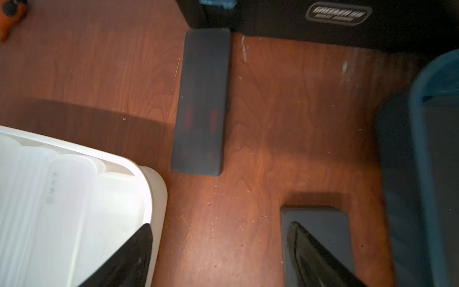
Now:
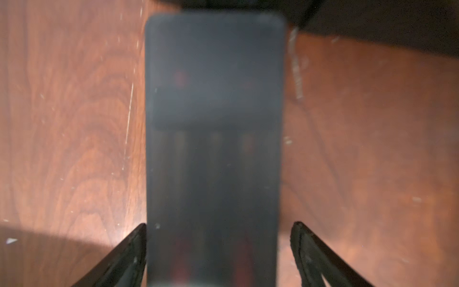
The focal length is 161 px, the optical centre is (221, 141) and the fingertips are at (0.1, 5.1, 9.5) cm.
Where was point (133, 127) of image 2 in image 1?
[177, 74]
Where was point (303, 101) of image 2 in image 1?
[247, 62]
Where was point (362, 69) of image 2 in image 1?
[272, 48]
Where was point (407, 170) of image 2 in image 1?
[293, 88]
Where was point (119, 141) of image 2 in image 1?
[172, 79]
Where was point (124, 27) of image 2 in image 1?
[179, 38]
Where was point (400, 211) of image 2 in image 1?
[291, 107]
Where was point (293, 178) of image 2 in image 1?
[241, 92]
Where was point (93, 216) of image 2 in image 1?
[157, 109]
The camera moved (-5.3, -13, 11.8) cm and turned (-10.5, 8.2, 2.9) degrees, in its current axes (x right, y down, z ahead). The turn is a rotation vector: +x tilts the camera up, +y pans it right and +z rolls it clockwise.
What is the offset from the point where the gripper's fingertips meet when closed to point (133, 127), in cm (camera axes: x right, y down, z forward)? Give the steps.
Match in image 1: (177, 74)
Lens distortion: small, but non-square pixels can throw off triangulation
Depth by eye ≈ 10.2 cm
Right of the camera = (x - centre x) * depth / focal length = (133 - 221) * 10.2 / 161 = -5.6 cm
Down from the camera = (y - centre y) * depth / focal length = (127 - 141) * 10.2 / 161 = -0.9 cm
From the fingertips = (right, down, depth) - fingertips = (-5.6, -0.9, 10.2) - (0.1, 5.1, 9.5) = (-5.7, -6.0, 0.7) cm
Between the fingers? no
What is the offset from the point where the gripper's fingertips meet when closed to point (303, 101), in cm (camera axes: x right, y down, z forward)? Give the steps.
Match in image 1: (247, 62)
Lens distortion: small
Corrected for the turn = (247, 62) rotated by (10.5, -8.2, -2.9) degrees = (220, 22)
Disparity in x = 220 - 303 = -83 px
Pixels from centre = 220 - 221 = -1 px
Depth = (focal length * move right - pixels from centre * move ahead) / disparity = (161 * (-5.3) - (-1) * 11.8) / (-83) = (-853.3 - (-11.8)) / (-83) = -841.5 / (-83) = 10.1 cm
Right of the camera ≈ 5.2 cm
Down from the camera ≈ -2.3 cm
From the fingertips = (right, down, depth) - fingertips = (5.2, -2.3, 10.1) - (0.1, 5.1, 9.5) = (5.1, -7.4, 0.6) cm
Between the fingers? no
